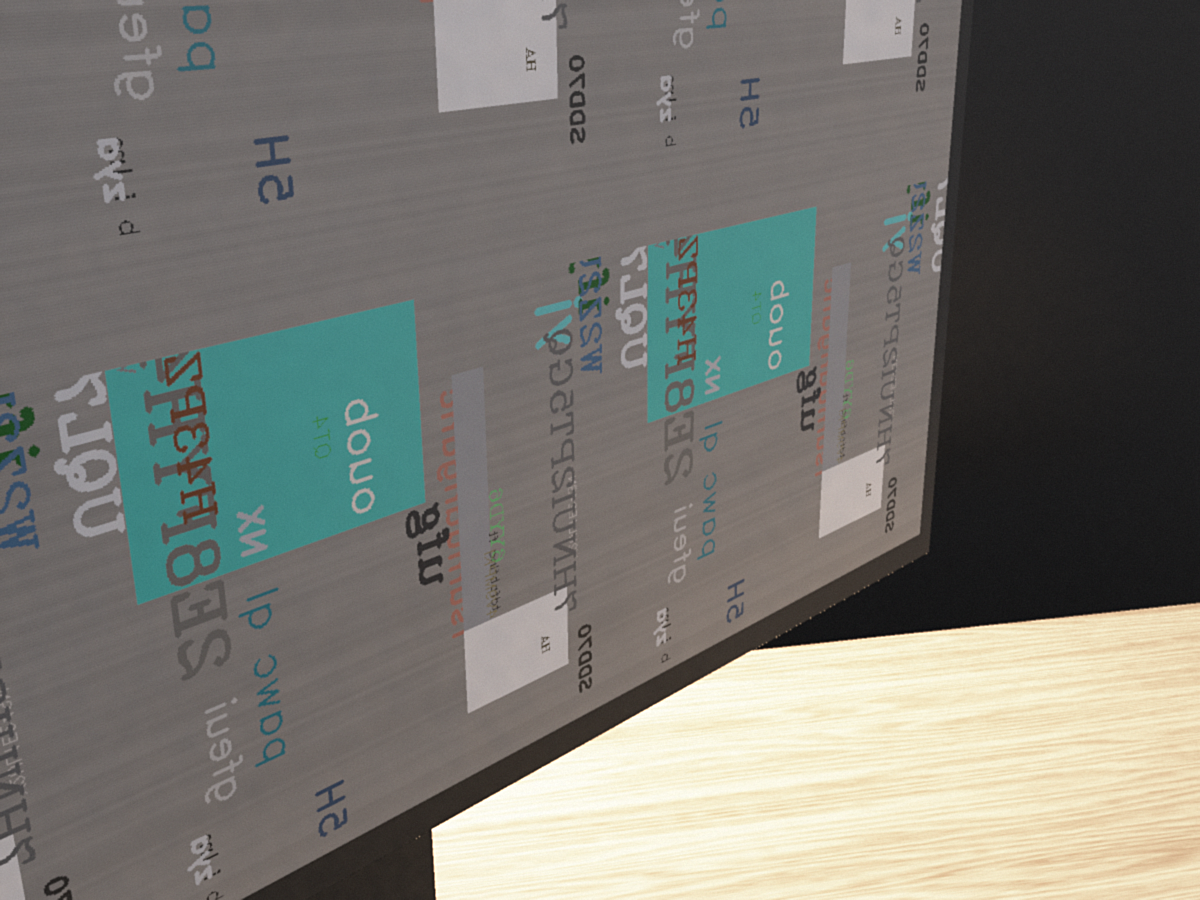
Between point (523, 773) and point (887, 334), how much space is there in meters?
0.207

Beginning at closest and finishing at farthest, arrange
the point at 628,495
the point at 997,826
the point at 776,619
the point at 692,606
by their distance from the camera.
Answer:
1. the point at 628,495
2. the point at 692,606
3. the point at 776,619
4. the point at 997,826

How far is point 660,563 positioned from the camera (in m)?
0.439

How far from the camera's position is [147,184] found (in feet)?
0.934

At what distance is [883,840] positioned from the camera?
1.986 ft

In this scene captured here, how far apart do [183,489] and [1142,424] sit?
884 millimetres

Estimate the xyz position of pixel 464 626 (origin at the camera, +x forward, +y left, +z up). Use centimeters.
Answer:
(38.2, 3.7, -4.9)

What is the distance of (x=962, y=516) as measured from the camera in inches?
40.71

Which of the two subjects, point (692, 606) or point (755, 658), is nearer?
point (692, 606)

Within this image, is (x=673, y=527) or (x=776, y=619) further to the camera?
(x=776, y=619)

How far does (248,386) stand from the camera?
31.4cm

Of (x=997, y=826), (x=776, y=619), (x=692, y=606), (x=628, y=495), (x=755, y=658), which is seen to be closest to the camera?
(x=628, y=495)

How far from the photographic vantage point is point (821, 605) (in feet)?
1.693

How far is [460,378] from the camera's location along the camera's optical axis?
1.179 feet

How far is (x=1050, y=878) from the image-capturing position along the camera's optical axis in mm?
580

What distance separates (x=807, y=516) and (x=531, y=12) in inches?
8.58

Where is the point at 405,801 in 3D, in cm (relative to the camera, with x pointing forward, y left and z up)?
(38.2, 5.4, -9.7)

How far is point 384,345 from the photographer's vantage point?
33.9 cm

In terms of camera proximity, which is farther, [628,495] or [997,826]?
[997,826]

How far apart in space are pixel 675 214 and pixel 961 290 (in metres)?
0.613

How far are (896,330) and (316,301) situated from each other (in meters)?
0.254

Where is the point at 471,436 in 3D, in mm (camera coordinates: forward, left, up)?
(367, 34, 4)

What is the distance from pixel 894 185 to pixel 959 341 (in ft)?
1.720
